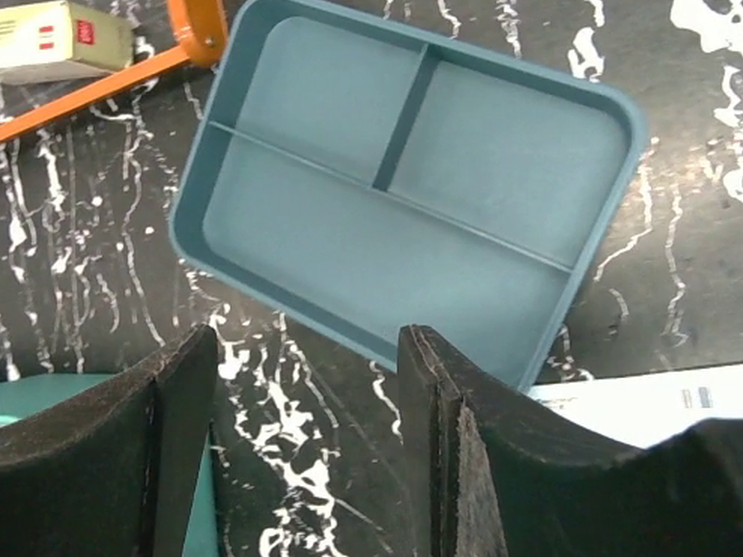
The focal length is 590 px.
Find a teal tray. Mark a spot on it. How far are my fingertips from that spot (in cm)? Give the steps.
Where the fingertips would meet: at (305, 335), depth ≈ 14.9 cm
Teal tray: at (388, 173), depth ≈ 31.1 cm
Forward = object depth − fingertip depth = 31.1 − 14.9 = 16.2 cm
Right of the fingertips ≈ 3.5 cm
Down from the fingertips ≈ -6.7 cm
Straight-line distance = √(forward² + right² + down²) = √(16.2² + 3.5² + (-6.7)²) = 17.9 cm
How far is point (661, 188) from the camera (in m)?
0.267
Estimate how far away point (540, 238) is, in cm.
28.8
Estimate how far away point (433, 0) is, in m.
0.304
